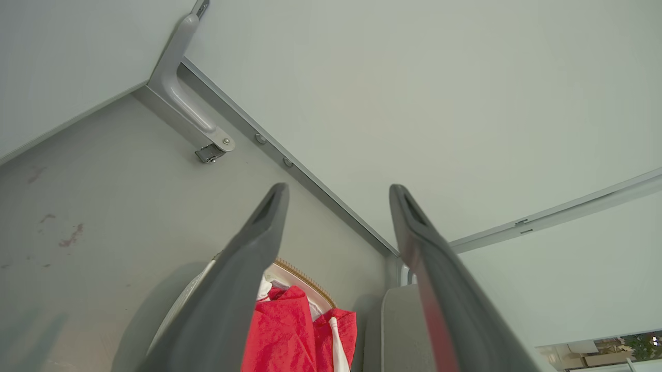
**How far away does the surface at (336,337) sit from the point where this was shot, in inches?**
Looks like 17.1 in.

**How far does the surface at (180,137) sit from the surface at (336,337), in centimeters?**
roughly 53.4 cm

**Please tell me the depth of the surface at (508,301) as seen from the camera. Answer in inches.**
Around 40.4 in.

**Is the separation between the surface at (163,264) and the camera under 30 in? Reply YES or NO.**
YES

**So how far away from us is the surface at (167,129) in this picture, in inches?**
Looks like 22.0 in.

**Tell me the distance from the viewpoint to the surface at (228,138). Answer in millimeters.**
Roughly 584 mm.

